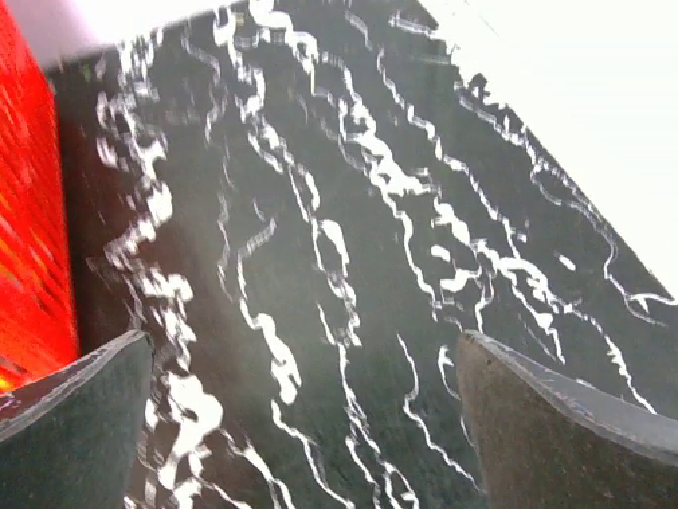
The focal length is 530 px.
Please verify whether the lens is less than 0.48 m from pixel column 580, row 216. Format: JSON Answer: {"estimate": true}
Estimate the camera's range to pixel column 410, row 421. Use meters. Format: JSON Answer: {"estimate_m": 0.262}
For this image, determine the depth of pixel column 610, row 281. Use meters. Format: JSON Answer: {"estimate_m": 0.294}
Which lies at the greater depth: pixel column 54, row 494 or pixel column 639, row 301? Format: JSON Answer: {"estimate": "pixel column 639, row 301"}
